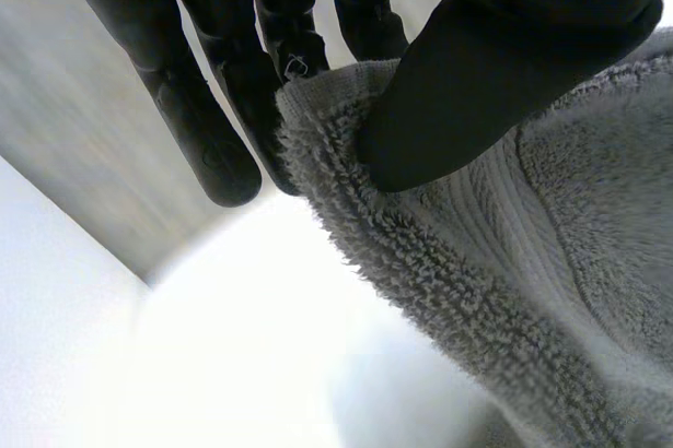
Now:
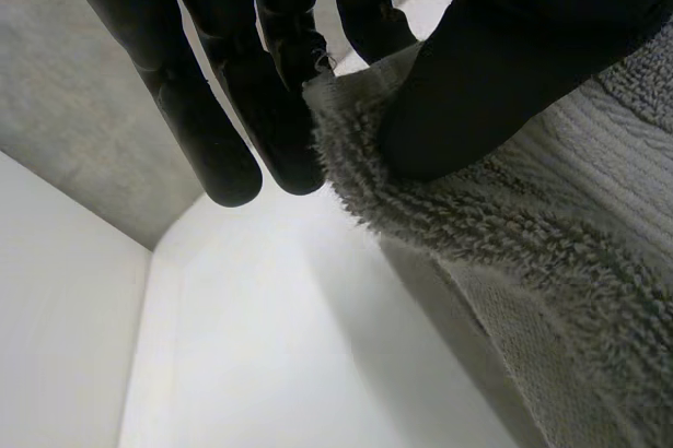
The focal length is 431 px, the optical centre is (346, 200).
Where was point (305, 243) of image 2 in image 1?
[282, 300]
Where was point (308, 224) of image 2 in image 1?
[285, 285]
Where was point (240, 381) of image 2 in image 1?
[224, 398]
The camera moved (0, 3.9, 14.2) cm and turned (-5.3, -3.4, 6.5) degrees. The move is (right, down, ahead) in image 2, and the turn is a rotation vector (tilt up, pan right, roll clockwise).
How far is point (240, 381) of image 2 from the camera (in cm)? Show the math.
Match in image 1: (224, 398)
Lens distortion: small
Without the rotation = (224, 398) rotated by (5.3, 3.4, -6.5) degrees = (275, 360)
Shift in x = 275 - 240 = 35 px
Pixels from centre = 275 - 346 = -71 px
Depth = (focal length · move right - pixels from centre · move ahead) / shift = (431 · 0 - (-71) · 14.2) / 35 = (0 - (-1008.2)) / 35 = 1008.2 / 35 = 28.8 cm
